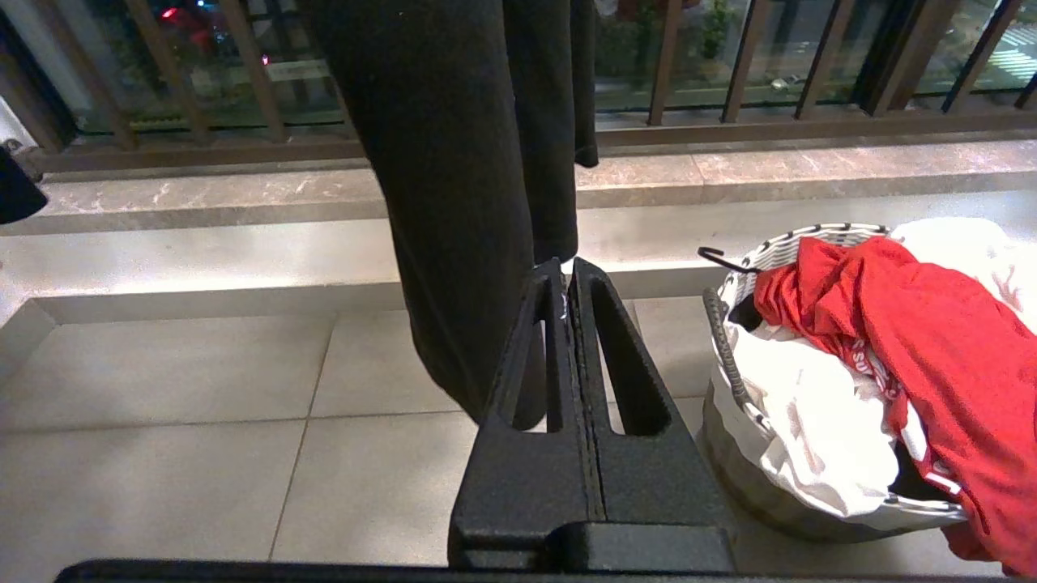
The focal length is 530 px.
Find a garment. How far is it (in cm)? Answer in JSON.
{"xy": [830, 460], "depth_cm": 49.7}
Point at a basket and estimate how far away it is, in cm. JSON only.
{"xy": [736, 426], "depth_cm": 62.3}
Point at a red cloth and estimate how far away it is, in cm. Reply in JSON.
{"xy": [859, 296], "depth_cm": 54.8}
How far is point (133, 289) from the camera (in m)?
1.056
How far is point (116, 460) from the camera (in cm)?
89.8
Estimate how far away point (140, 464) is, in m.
0.894
